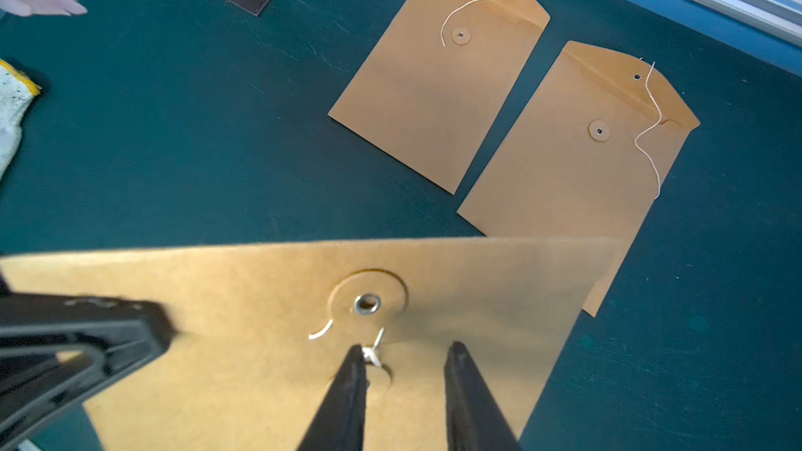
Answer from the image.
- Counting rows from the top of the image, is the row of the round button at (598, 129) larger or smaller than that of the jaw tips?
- The row number is smaller for the round button at (598, 129).
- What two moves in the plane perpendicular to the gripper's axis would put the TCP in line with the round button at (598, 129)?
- It's 23.1 cm to the right and 3.5 cm down.
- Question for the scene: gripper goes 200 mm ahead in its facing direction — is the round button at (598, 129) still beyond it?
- Yes.
